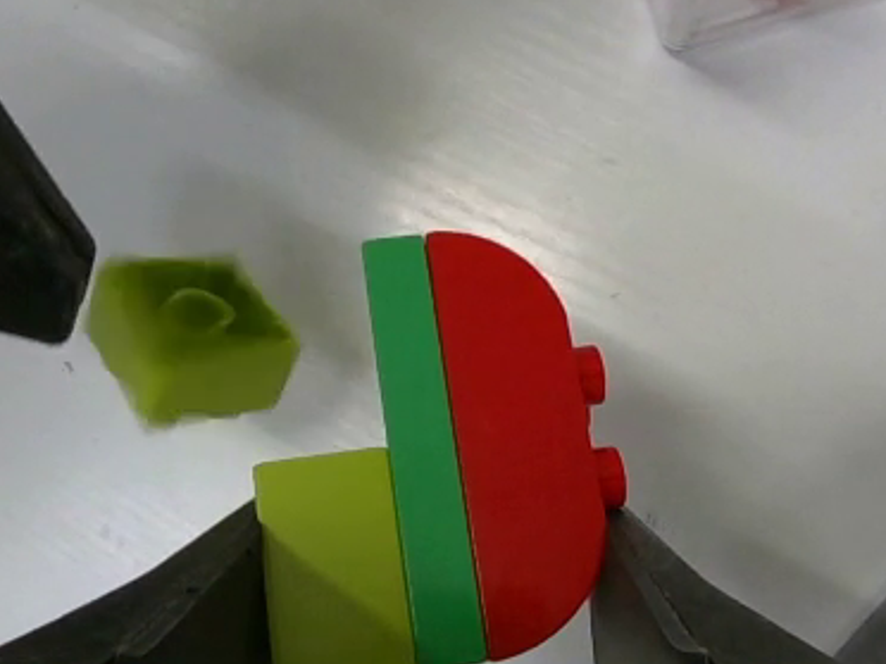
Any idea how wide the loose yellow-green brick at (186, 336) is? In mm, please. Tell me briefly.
The physical width of the loose yellow-green brick at (186, 336) comes out to 44 mm.
